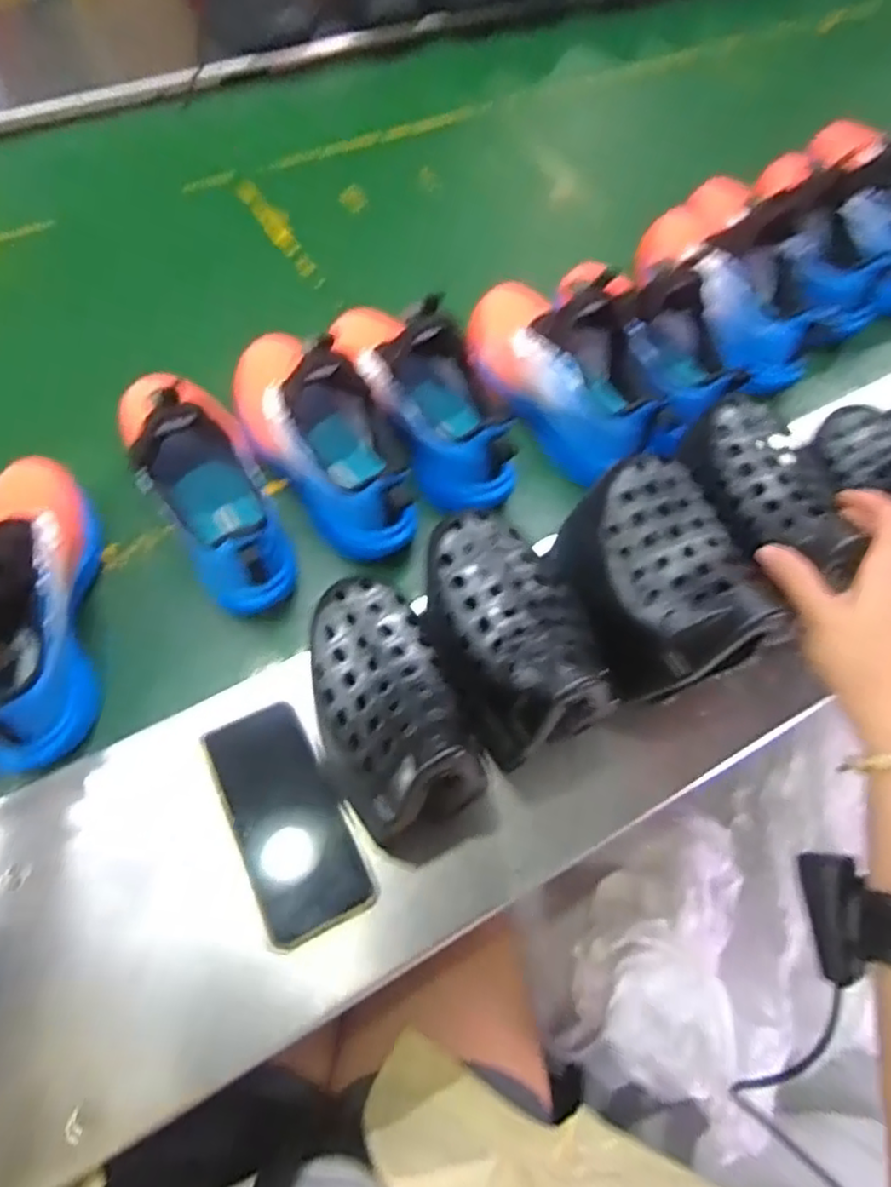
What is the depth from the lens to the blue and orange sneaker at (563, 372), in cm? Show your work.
Edges: (503, 282), (623, 461)
True size parallel to the image plane ~ 20.5 cm
Apparent size = sqrt((623 - 503)**2 + (461 - 282)**2) = 216 px
Focal length ~ 680 px
Distance from the camera = focal length * true size / apparent size = 680 * 20.5 / 216 = 64.5 cm
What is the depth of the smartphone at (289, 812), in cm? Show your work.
Edges: (238, 719), (326, 930)
True size parallel to the image plane ~ 16.1 cm
Apparent size = sqrt((326 - 238)**2 + (930 - 719)**2) = 229 px
Distance from the camera = focal length * true size / apparent size = 680 * 16.1 / 229 = 47.8 cm
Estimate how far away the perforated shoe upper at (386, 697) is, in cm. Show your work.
Edges: (328, 588), (438, 823)
True size parallel to the image plane ~ 14.7 cm
Apparent size = sqrt((438 - 328)**2 + (823 - 588)**2) = 259 px
Distance from the camera = focal length * true size / apparent size = 680 * 14.7 / 259 = 38.6 cm
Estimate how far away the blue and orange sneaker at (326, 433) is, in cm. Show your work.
Edges: (256, 338), (403, 551)
True size parallel to the image plane ~ 22.0 cm
Apparent size = sqrt((403 - 256)**2 + (551 - 338)**2) = 259 px
Distance from the camera = focal length * true size / apparent size = 680 * 22.0 / 259 = 57.8 cm
